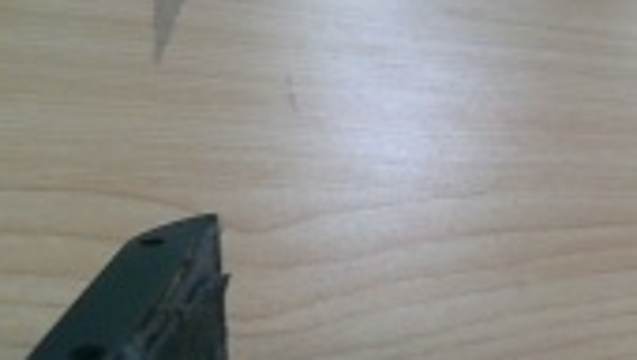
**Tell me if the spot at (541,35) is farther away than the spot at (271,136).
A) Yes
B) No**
A

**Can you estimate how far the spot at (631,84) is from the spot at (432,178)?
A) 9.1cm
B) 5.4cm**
A

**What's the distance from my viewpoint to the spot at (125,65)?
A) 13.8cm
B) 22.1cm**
B

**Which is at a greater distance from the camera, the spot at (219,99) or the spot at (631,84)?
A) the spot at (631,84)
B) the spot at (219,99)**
A

